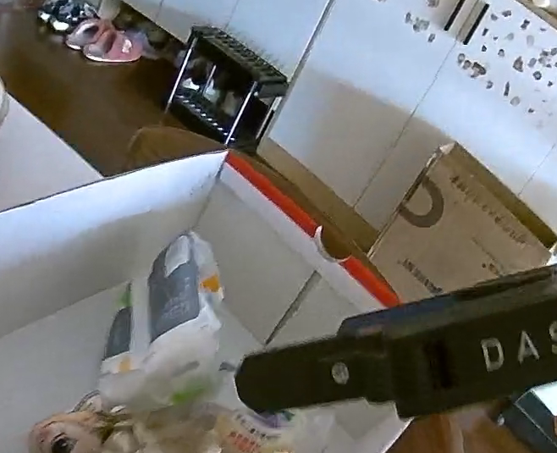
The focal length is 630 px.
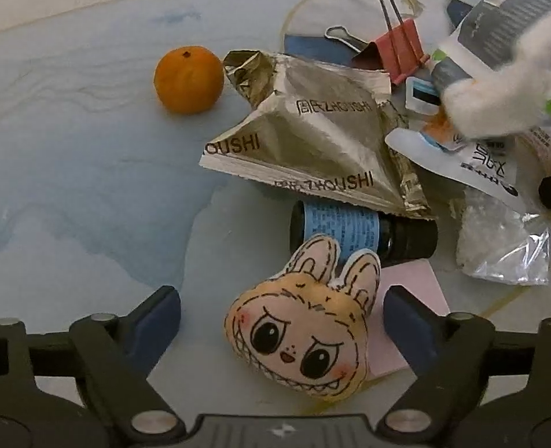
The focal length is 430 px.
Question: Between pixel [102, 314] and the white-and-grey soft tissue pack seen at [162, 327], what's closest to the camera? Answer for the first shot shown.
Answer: The white-and-grey soft tissue pack seen at [162, 327]

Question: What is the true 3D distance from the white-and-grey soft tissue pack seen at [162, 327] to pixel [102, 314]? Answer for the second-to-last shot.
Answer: 9.8 cm

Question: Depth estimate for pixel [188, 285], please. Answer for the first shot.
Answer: 35.9 cm

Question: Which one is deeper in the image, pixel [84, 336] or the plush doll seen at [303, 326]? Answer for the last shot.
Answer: The plush doll seen at [303, 326]

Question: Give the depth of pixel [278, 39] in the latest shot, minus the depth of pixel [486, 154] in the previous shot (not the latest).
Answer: -156.9 cm

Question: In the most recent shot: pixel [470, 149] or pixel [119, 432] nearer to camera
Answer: Pixel [119, 432]

